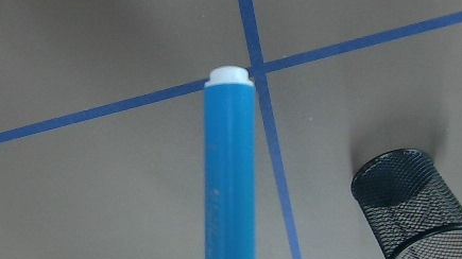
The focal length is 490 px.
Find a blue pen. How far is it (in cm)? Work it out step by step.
Pixel: (227, 92)
Endpoints: (206, 224), (254, 224)
Size in pixels = 254 - 206 = 48 px
Physical size ≈ 1.3 cm
Distance = focal length × physical size / size in pixels = 490 × 1.3 / 48 = 13.3 cm
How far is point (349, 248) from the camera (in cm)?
56.4
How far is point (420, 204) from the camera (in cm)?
43.5
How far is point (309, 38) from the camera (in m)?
0.377
